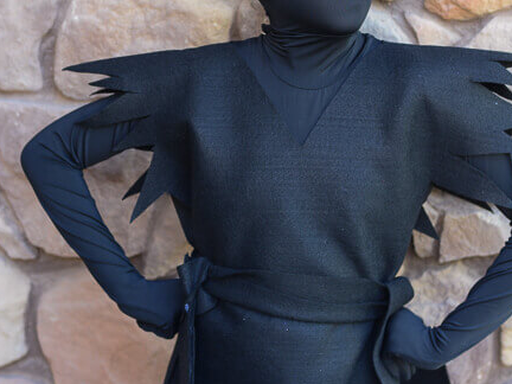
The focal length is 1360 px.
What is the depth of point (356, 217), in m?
1.51
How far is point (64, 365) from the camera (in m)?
1.89
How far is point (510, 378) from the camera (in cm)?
176.7
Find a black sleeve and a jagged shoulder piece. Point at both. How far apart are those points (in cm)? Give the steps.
Black sleeve: at (84, 218), depth ≈ 160.9 cm
Jagged shoulder piece: at (471, 119), depth ≈ 151.7 cm
Difference in the image plane ≈ 46.0 cm
Depth difference = 160.9 - 151.7 = 9.2 cm
Straight-line distance = √(difference in the image plane² + depth difference²) = √(46.0² + 9.2²) = 46.9 cm
